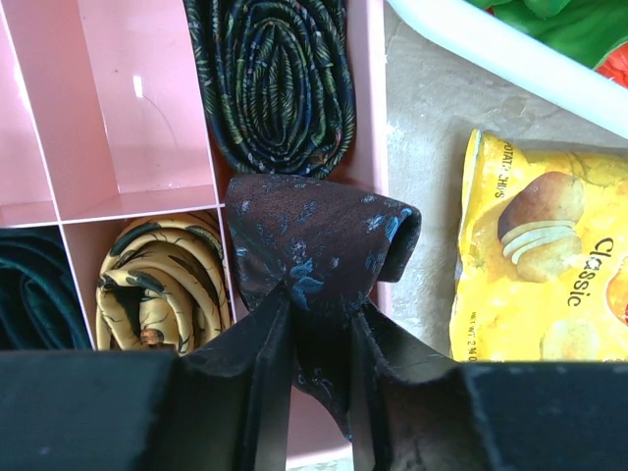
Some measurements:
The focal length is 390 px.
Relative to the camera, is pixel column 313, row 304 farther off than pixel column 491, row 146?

No

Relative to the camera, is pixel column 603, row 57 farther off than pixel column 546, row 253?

No

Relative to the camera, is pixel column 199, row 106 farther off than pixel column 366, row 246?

Yes

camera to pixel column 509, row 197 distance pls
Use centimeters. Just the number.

21.7

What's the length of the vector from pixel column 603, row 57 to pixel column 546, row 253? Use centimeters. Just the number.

12.9

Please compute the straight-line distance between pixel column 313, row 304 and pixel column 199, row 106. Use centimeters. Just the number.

13.8

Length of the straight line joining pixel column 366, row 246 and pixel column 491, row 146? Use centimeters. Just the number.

14.4

